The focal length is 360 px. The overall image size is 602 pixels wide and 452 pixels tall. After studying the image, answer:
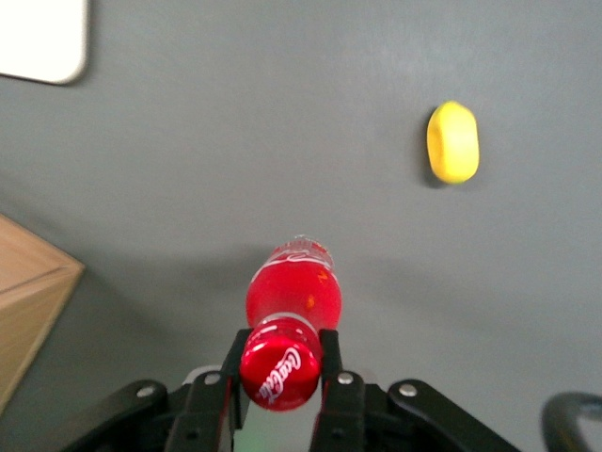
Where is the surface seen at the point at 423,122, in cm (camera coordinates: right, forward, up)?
(13.4, 40.9, 11.7)

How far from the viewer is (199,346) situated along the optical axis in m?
0.463

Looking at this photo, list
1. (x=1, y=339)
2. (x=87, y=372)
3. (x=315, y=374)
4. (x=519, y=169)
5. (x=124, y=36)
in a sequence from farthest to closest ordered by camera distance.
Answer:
(x=87, y=372)
(x=519, y=169)
(x=124, y=36)
(x=1, y=339)
(x=315, y=374)

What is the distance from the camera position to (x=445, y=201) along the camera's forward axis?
426mm

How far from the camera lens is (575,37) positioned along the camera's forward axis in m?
0.391

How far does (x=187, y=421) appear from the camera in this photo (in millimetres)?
87

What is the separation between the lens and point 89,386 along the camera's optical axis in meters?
0.474

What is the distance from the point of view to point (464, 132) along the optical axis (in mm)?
363

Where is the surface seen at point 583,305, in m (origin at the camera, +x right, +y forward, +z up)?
(0.349, 0.451, -0.100)

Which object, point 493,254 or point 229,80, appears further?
point 493,254

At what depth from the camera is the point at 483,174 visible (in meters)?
0.420

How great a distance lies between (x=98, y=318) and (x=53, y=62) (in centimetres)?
30.4

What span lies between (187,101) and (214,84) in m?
0.036

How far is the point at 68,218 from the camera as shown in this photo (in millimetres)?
432

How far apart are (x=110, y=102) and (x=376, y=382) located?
459 millimetres

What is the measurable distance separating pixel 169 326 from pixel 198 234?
126 millimetres

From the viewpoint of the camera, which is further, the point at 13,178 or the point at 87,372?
the point at 87,372
